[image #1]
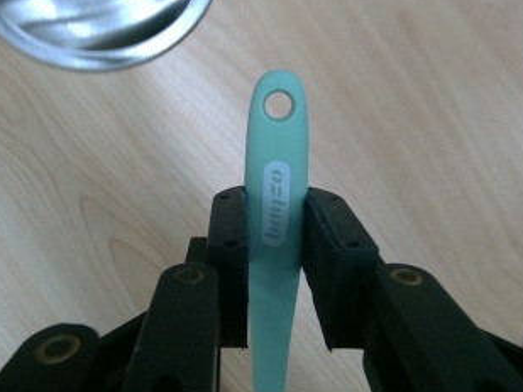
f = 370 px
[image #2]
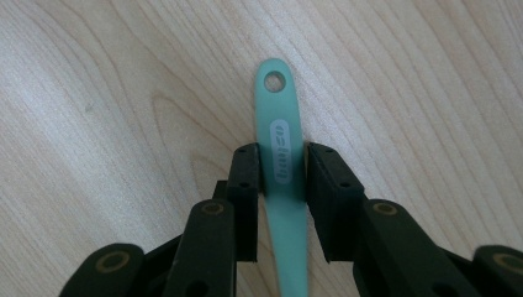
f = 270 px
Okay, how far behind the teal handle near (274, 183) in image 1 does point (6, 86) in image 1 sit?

11 cm

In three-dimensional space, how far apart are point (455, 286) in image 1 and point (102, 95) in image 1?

24 cm

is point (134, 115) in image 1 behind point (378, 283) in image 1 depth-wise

Yes

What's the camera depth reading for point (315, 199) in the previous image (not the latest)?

10 cm

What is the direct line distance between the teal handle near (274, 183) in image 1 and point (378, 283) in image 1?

4 cm

